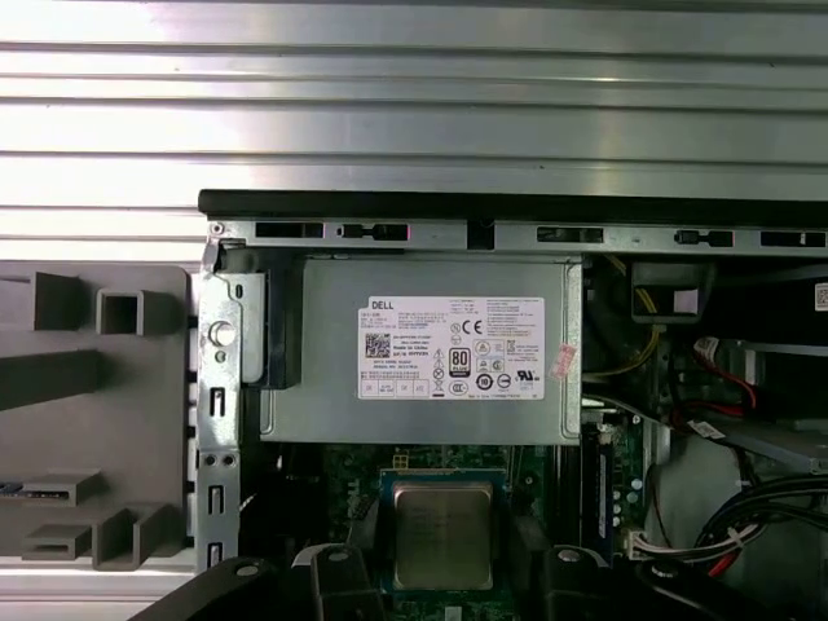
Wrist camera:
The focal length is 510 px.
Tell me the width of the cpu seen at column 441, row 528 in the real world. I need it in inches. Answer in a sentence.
For the cpu seen at column 441, row 528, the width is 1.1 inches.

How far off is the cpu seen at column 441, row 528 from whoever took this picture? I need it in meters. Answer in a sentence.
Along the camera's viewing axis, the cpu seen at column 441, row 528 is 0.150 meters out.

